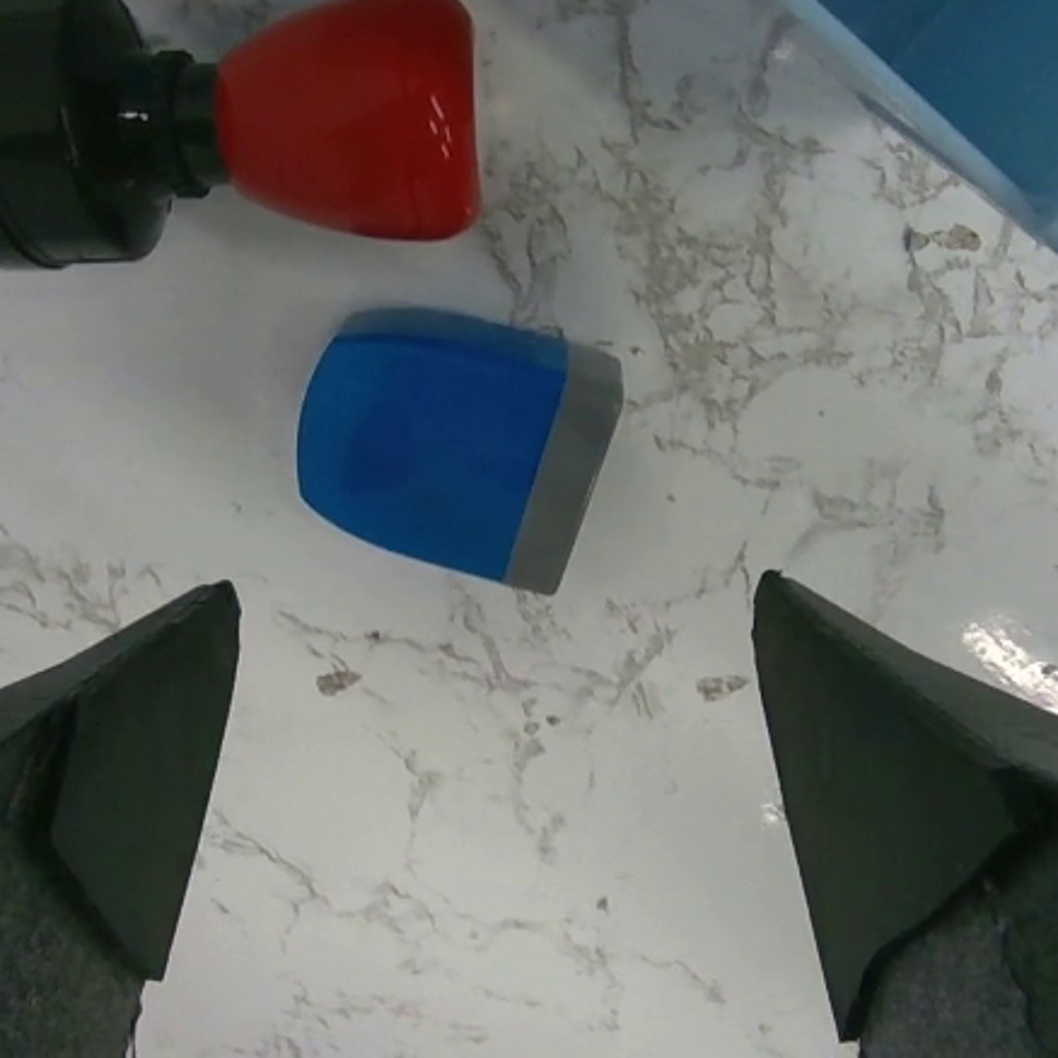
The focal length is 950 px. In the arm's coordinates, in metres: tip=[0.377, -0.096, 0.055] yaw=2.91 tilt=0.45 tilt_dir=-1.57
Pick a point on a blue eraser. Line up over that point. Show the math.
Blue eraser: at (455, 431)
Where the gripper would land: (507, 536)
Gap right in the picture ~ -0.009 m
Gap up in the picture ~ 0.020 m
Picture right, in the arm's axes = (cos(yaw), sin(yaw)) = (cos(2.91), sin(2.91)) = (-0.973, 0.230)
Picture up, in the arm's axes = (-sin(yaw), cos(yaw)) = (-0.230, -0.973)
Move = gap right * picture right + gap up * picture up = -0.009 * (-0.973, 0.230) + 0.020 * (-0.230, -0.973) = (0.004, -0.022) m
Goal = tip + move = (0.377, -0.096) + (0.004, -0.022) = (0.381, -0.118) m
Length of the move = sqrt(0.004**2 + (-0.022)**2) = 0.022 m
Lined up before moving (within 0.02 m)? 0.022 >= 0.02, so no
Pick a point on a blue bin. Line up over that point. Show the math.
Blue bin: at (1056, 44)
Where the gripper would land: (507, 536)
Gap right in the picture ~ 0.063 m
Gap up in the picture ~ 0.080 m
Picture right, in the arm's axes = (cos(yaw), sin(yaw)) = (cos(2.91), sin(2.91)) = (-0.973, 0.230)
Picture up, in the arm's axes = (-sin(yaw), cos(yaw)) = (-0.230, -0.973)
Move = gap right * picture right + gap up * picture up = 0.063 * (-0.973, 0.230) + 0.080 * (-0.230, -0.973) = (-0.080, -0.063) m
Goal = tip + move = (0.377, -0.096) + (-0.080, -0.063) = (0.297, -0.159) m
Length of the move = sqrt((-0.080)**2 + (-0.063)**2) = 0.102 m
Lined up before moving (within 0.02 m)? 0.102 >= 0.02, so no
